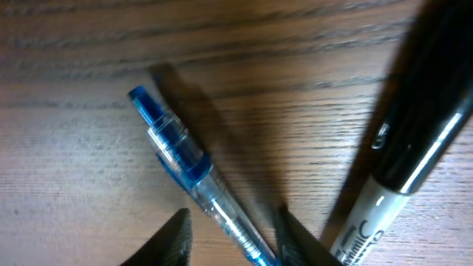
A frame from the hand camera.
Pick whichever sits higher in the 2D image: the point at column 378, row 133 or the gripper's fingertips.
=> the point at column 378, row 133
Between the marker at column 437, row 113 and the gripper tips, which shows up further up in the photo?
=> the marker at column 437, row 113
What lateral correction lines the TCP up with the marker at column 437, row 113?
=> right: 1.9 inches
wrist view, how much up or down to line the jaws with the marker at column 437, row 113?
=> up: 2.0 inches
